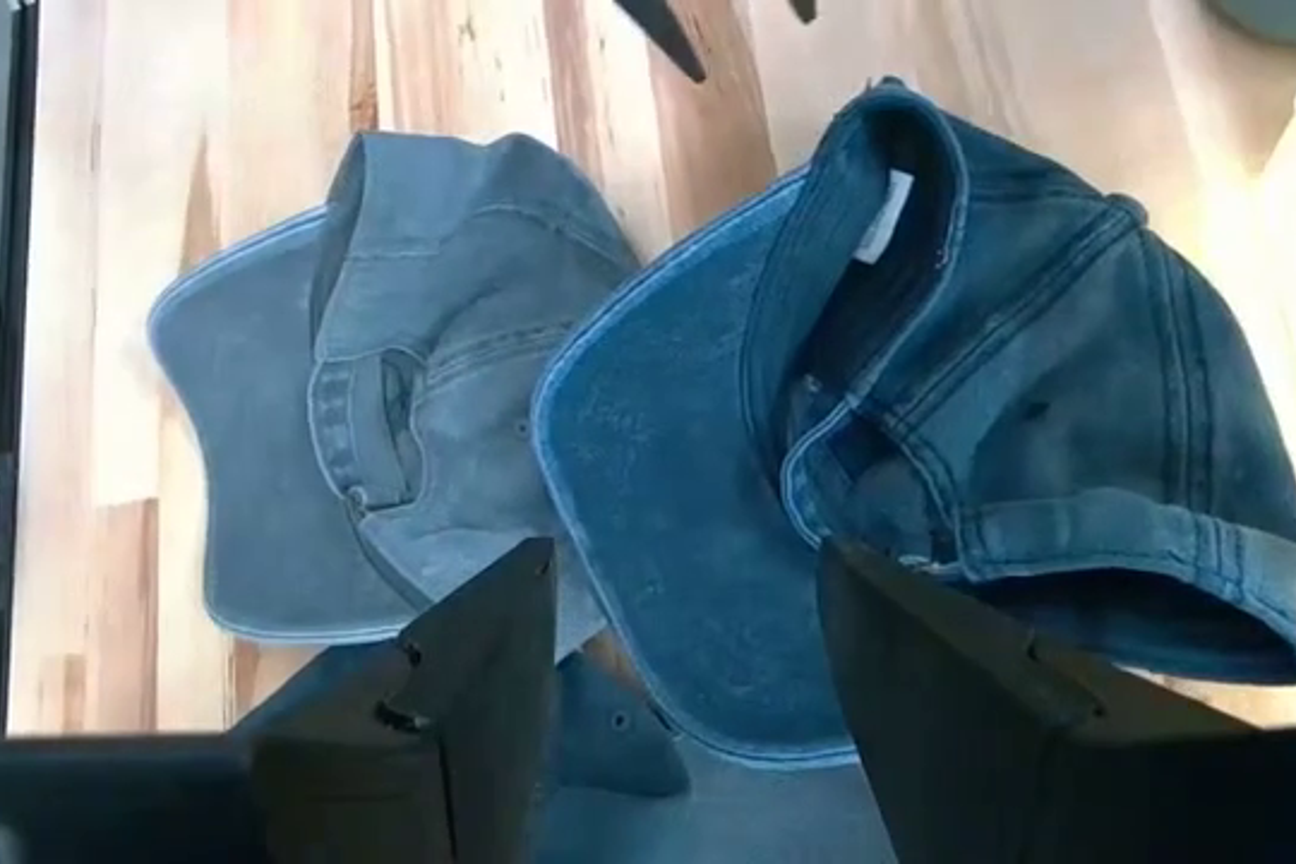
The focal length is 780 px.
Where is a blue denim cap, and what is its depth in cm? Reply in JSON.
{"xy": [925, 368], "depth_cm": 26.1}
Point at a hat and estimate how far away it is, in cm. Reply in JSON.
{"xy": [459, 253], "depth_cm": 29.0}
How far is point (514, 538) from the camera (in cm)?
29.9
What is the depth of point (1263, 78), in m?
0.259
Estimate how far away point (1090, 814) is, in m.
0.055
